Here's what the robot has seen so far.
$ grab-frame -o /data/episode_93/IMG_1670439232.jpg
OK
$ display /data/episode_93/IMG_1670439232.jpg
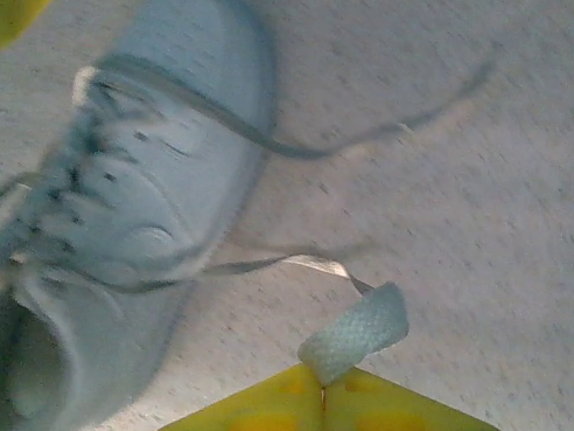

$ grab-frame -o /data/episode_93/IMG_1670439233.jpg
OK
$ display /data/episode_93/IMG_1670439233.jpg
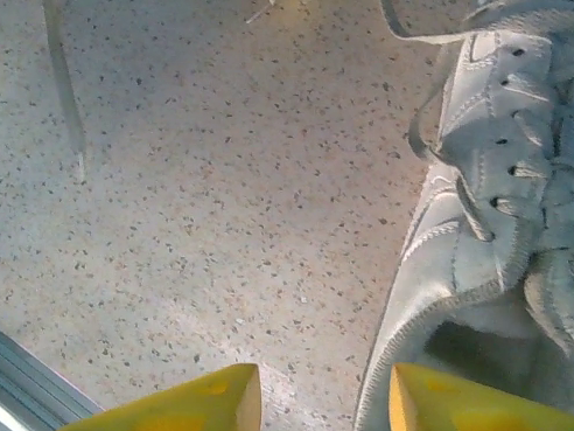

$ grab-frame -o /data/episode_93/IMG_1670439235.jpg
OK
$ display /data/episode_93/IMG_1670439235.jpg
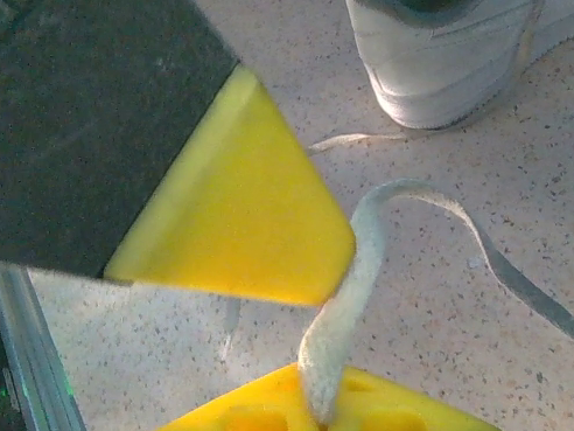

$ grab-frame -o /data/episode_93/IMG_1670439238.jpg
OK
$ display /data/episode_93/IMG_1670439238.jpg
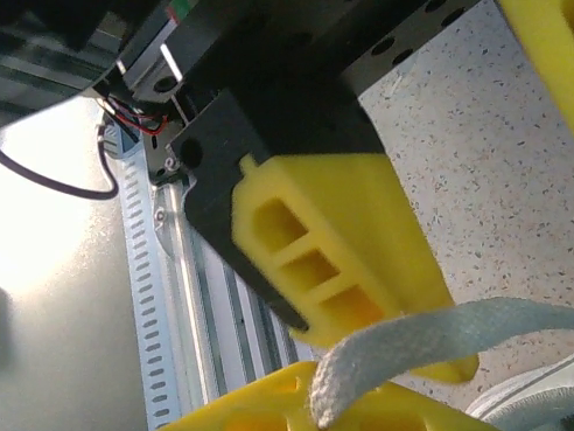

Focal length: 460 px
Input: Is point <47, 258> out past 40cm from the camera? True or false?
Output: True.
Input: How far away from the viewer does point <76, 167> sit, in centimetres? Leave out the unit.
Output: 53.4
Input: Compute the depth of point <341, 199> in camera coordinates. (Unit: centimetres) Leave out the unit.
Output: 9.5
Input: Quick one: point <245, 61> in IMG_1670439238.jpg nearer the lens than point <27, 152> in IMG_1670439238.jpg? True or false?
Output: True.
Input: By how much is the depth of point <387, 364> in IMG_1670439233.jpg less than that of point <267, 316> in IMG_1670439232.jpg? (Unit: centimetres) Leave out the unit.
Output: 13.4
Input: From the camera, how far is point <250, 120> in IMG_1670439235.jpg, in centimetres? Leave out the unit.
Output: 6.4
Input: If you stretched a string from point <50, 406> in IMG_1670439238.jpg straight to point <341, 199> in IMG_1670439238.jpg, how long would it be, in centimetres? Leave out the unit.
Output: 49.6
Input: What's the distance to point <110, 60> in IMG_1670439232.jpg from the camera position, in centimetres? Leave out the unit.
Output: 24.4
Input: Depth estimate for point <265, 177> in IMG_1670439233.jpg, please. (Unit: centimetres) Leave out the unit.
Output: 26.9
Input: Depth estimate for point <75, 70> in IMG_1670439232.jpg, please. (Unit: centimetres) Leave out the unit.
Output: 31.9
